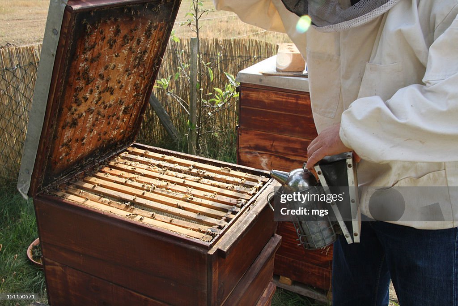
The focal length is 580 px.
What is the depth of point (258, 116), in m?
1.999
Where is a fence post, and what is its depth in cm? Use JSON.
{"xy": [193, 98], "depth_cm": 274.2}
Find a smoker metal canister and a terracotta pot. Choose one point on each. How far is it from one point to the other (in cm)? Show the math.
Smoker metal canister: pixel (308, 223), depth ≈ 140.3 cm
Terracotta pot: pixel (30, 253), depth ≈ 218.3 cm
Gap across the image ≈ 95.8 cm
Depth gap = 218.3 - 140.3 = 78.0 cm
Total distance = √(gap across the image² + depth gap²) = √(95.8² + 78.0²) = 123.5 cm
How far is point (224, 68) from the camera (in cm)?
310.2
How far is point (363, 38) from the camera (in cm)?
136.5
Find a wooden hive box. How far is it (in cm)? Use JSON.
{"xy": [284, 152], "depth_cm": 198.1}
